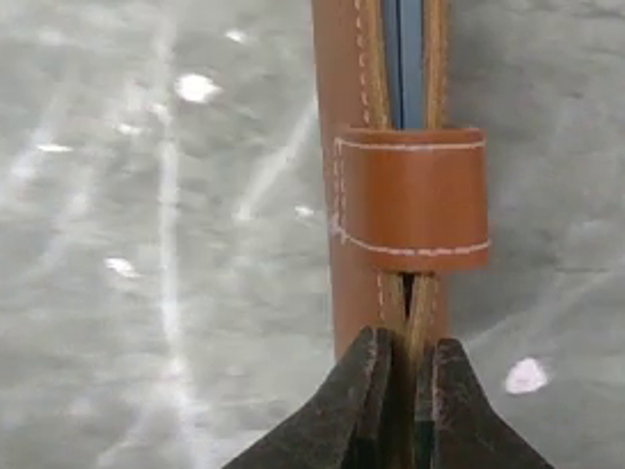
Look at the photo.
Question: Is pixel (278, 326) more in the foreground than pixel (392, 328)? Answer yes or no.
Answer: No

Question: For this image, determine the depth of pixel (3, 415). A rough figure will do.
Answer: I'd estimate 23 cm.

Question: What's the distance to pixel (520, 30) from the camera position? A rough figure will do.
Answer: Maybe 21 cm.

Question: Tell me the distance from the viewpoint to pixel (26, 426). A rough figure will do.
Answer: That's 23 cm.

